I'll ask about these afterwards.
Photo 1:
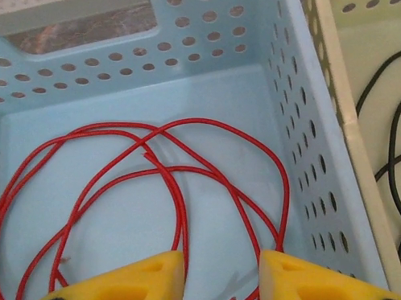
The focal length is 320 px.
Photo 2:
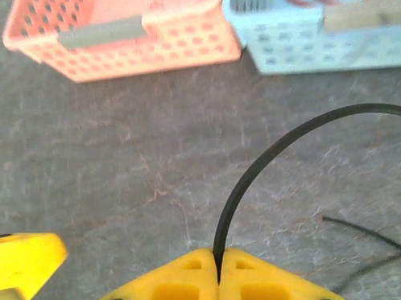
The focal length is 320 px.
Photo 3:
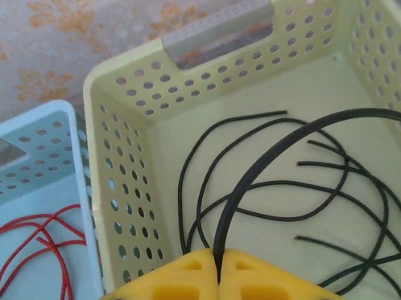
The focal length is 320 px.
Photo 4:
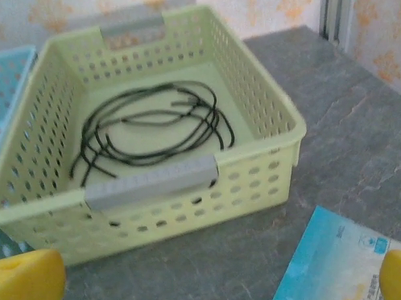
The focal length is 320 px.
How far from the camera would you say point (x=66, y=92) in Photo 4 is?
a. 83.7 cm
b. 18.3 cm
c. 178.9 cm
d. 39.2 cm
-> d
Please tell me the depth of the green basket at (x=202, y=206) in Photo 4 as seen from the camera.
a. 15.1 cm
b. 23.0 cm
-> b
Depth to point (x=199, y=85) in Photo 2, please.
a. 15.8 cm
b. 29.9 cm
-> b
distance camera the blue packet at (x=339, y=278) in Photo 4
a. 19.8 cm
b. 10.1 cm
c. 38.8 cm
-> a
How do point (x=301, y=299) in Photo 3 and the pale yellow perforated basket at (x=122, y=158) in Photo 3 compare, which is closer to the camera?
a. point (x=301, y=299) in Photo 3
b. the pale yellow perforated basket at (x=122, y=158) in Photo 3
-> a
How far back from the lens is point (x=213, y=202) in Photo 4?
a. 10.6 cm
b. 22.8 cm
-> b
